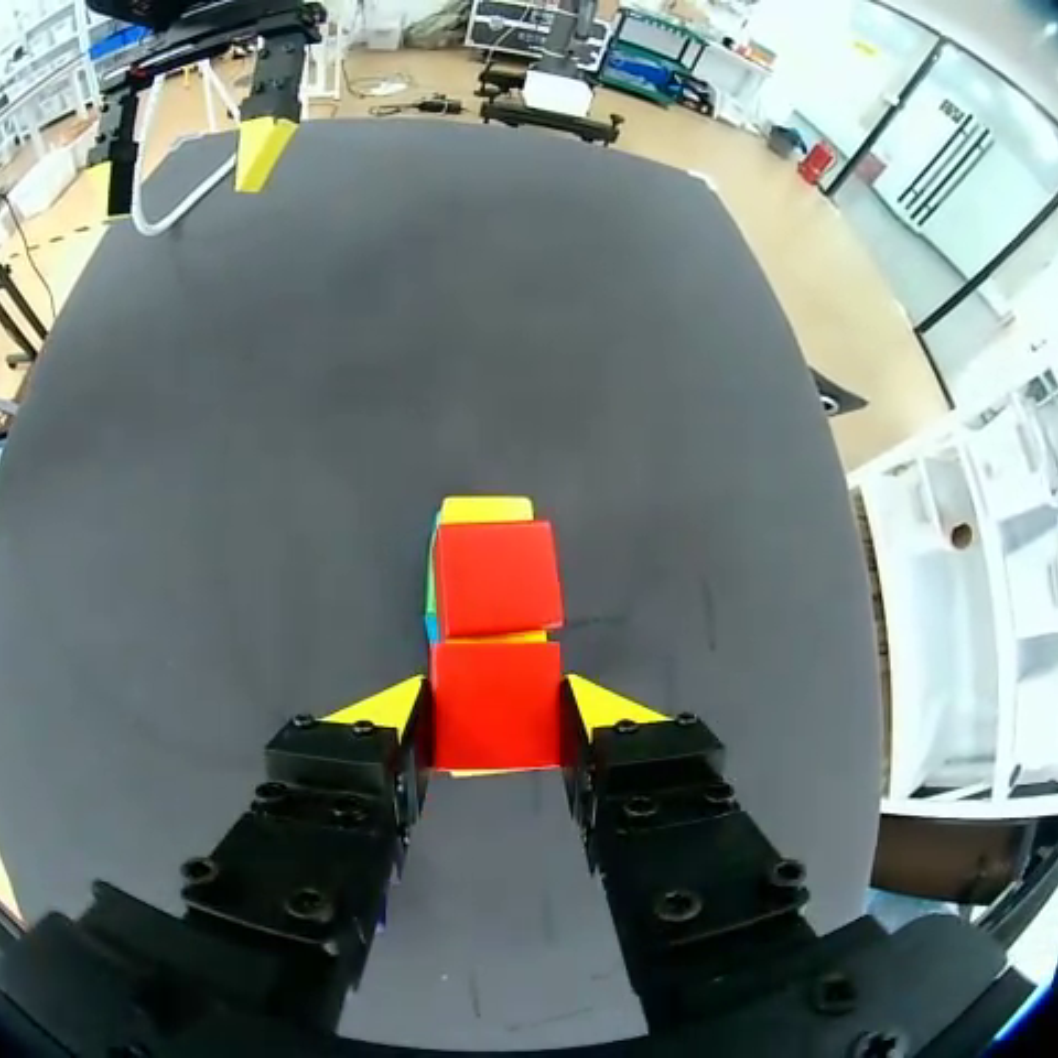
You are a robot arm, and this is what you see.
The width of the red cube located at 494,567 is 0.03 m.
